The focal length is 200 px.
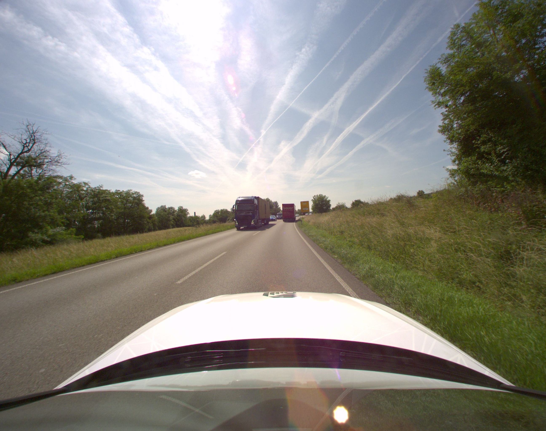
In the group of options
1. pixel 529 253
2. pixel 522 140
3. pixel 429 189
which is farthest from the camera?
pixel 429 189

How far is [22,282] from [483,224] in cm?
1138

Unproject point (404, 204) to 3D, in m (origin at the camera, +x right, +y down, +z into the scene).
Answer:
(7.17, -0.55, 11.48)

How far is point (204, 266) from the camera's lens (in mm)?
6171

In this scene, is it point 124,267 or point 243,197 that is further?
point 243,197

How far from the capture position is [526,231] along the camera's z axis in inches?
188

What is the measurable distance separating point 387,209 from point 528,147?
6.78 meters

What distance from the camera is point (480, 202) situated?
23.6 ft

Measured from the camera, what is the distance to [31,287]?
4783 mm

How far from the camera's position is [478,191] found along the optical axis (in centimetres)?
743

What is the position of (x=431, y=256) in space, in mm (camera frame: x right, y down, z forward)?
(4047, 1095, 5337)

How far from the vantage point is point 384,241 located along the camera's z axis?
7.79 meters

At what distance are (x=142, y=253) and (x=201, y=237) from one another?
651 cm

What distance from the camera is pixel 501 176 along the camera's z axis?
698 cm

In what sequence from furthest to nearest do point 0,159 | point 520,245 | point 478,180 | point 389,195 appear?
point 0,159 → point 389,195 → point 478,180 → point 520,245

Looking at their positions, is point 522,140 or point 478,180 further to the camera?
point 478,180

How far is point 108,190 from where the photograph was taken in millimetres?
58045

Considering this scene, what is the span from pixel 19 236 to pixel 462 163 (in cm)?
3835

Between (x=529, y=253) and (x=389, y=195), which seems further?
(x=389, y=195)

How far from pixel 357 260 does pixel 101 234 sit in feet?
247

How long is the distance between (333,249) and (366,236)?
2208mm

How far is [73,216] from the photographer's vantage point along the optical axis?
147ft

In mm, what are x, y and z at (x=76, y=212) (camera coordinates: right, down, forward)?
(-46114, -378, 47041)
